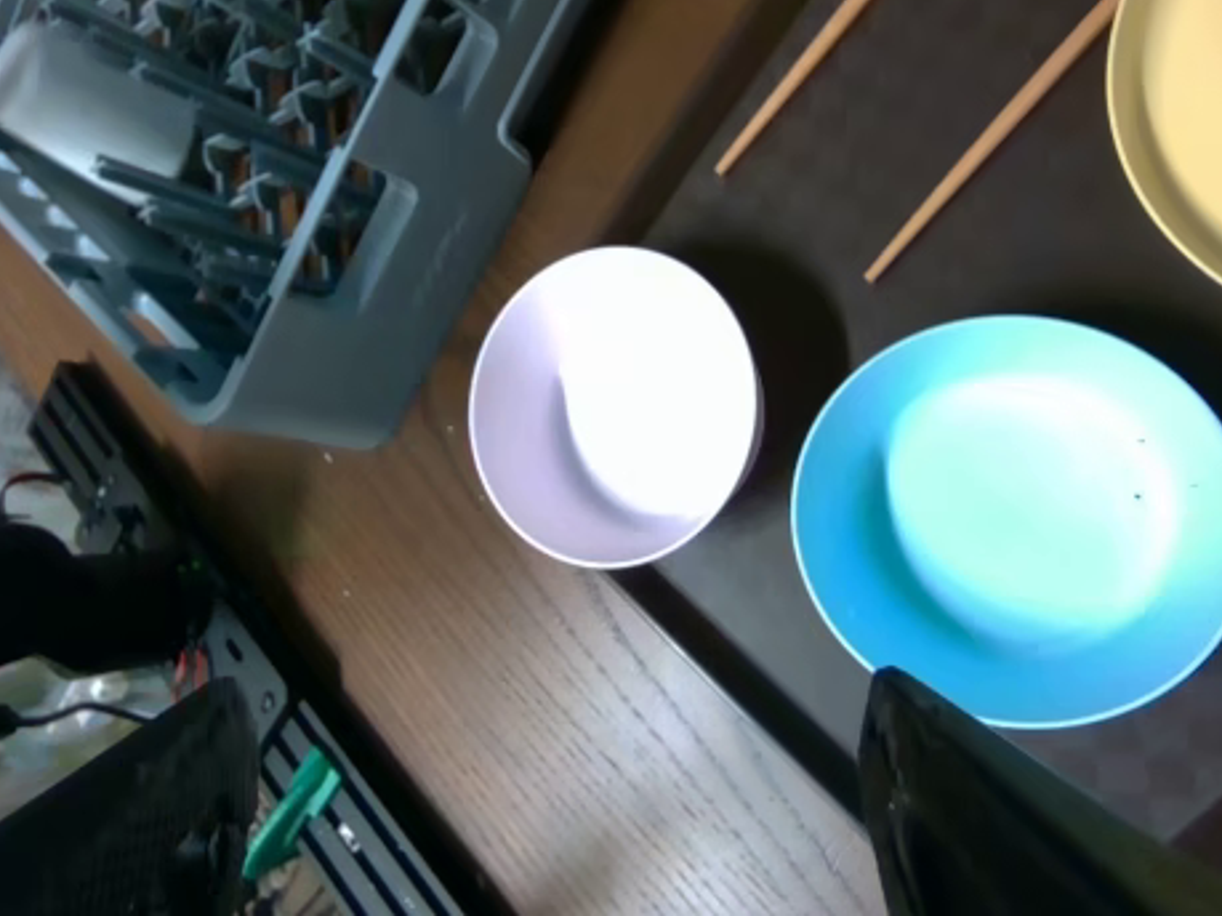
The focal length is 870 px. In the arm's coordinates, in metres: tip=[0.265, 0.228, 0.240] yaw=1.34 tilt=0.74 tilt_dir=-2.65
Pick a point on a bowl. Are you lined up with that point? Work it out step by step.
Bowl: pixel (1023, 520)
Where the gripper would land if lowered straight down: (898, 596)
Error right in the image ≈ 0.039 m
Error up in the image ≈ 0.026 m
Image right, in the arm's axes = (cos(yaw), sin(yaw)) = (cos(1.34), sin(1.34)) = (0.229, 0.973)
Image up, in the arm's axes = (-sin(yaw), cos(yaw)) = (-0.973, 0.229)
Move = error right * image right + error up * image up = 0.039 * (0.229, 0.973) + 0.026 * (-0.973, 0.229) = (-0.016, 0.044) m
Goal = tip + move = (0.265, 0.228) + (-0.016, 0.044) = (0.249, 0.272) m
Length of the move = sqrt((-0.016)^2 + 0.044^2) = 0.047 m
Lined up (within 0.02 m)? 0.047 >= 0.02, so no
